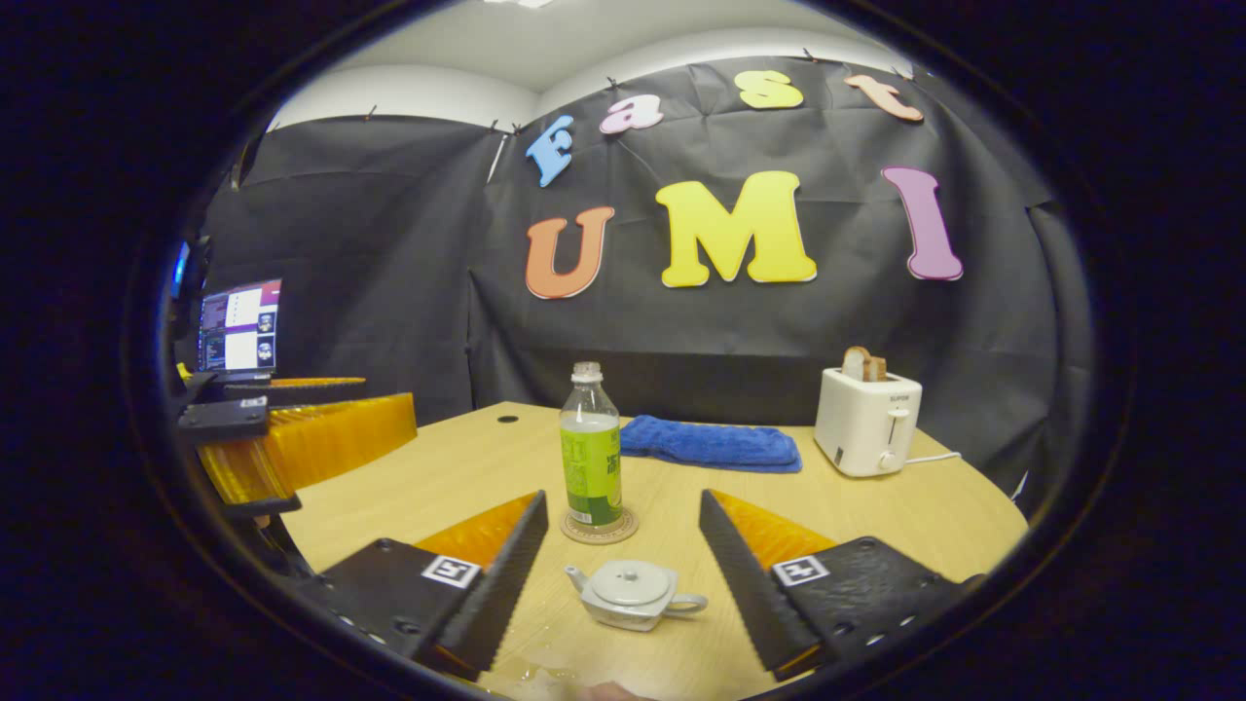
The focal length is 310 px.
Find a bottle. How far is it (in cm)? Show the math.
Pixel: (590, 415)
Edge pixels: (562, 446), (619, 445)
Size in pixels = √((619 - 562)² + (446 - 445)²) = 57 px
Actual size ≈ 5.4 cm
Depth = focal length · actual size / size in pixels = 310 · 5.4 / 57 = 29.4 cm
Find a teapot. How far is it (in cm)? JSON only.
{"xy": [629, 595], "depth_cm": 13.1}
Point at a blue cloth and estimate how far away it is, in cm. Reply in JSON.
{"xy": [712, 446], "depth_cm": 50.5}
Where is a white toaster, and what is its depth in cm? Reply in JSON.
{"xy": [867, 410], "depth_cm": 32.5}
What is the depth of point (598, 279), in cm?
79.7
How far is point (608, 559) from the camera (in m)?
0.25
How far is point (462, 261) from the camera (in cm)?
102.6
